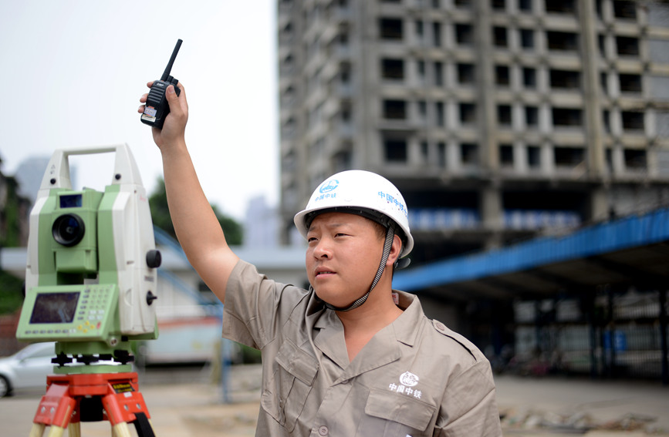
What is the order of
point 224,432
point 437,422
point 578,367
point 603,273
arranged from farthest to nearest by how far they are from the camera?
point 578,367 > point 603,273 > point 224,432 > point 437,422

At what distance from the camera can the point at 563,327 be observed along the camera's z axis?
713 inches

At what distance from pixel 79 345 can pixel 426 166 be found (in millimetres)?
40505

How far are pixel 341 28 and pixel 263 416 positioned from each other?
144 ft

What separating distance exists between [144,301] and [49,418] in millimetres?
610

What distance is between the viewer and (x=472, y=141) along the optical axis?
1704 inches

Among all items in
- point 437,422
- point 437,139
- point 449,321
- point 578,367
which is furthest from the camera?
point 437,139

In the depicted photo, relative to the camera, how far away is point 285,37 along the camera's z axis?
5581cm

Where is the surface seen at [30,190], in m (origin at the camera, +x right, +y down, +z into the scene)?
(-3.22, -0.29, 6.84)

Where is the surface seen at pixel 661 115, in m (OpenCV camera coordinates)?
(13.40, -4.23, 26.44)

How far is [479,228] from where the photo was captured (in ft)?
140

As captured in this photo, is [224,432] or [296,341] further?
[224,432]

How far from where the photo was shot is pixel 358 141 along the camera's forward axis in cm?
4253

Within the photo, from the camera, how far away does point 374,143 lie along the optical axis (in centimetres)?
4222

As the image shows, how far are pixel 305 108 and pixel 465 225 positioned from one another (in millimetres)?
17422

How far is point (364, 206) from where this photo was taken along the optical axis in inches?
81.2

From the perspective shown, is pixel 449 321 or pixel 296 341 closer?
pixel 296 341

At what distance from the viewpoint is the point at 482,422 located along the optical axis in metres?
1.88

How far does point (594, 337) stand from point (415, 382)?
16.2 meters

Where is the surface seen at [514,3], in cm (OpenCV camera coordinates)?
(1237, -1482, 4444)

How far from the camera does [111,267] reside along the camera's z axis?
113 inches

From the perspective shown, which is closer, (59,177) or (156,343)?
(59,177)

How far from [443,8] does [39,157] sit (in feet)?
133
